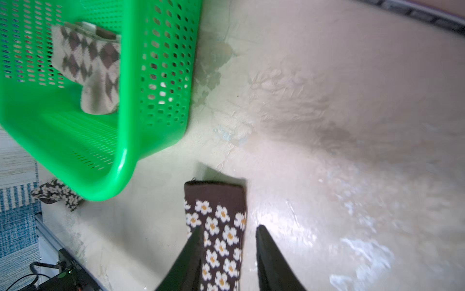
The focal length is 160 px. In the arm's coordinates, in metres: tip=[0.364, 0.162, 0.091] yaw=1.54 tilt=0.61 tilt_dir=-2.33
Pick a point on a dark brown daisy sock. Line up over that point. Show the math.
Dark brown daisy sock: at (213, 200)
Going straight down, the gripper lands at: (267, 192)
Offset right in the image ≈ -0.063 m
Offset up in the image ≈ -0.018 m
Image right, in the arm's axes = (cos(yaw), sin(yaw)) = (cos(1.54), sin(1.54)) = (0.031, 1.000)
Image up, in the arm's axes = (-sin(yaw), cos(yaw)) = (-1.000, 0.031)
Move = offset right · image right + offset up · image up = -0.063 · (0.031, 1.000) + (-0.018) · (-1.000, 0.031) = (0.016, -0.064) m
Target = tip + move = (0.364, 0.162) + (0.016, -0.064) = (0.380, 0.098) m
Length of the move = √(0.016² + (-0.064)²) = 0.066 m
Lined up before the move (within 0.02 m)? 0.066 ≥ 0.02, so no
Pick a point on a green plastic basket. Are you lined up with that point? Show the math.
Green plastic basket: at (91, 149)
Going straight down, the gripper lands at: (267, 192)
Offset right in the image ≈ -0.186 m
Offset up in the image ≈ 0.038 m
Image right, in the arm's axes = (cos(yaw), sin(yaw)) = (cos(1.54), sin(1.54)) = (0.031, 1.000)
Image up, in the arm's axes = (-sin(yaw), cos(yaw)) = (-1.000, 0.031)
Move = offset right · image right + offset up · image up = -0.186 · (0.031, 1.000) + 0.038 · (-1.000, 0.031) = (-0.044, -0.185) m
Target = tip + move = (0.364, 0.162) + (-0.044, -0.185) = (0.320, -0.023) m
Length of the move = √((-0.044)² + (-0.185)²) = 0.190 m
Lined up (within 0.02 m)? 0.190 ≥ 0.02, so no
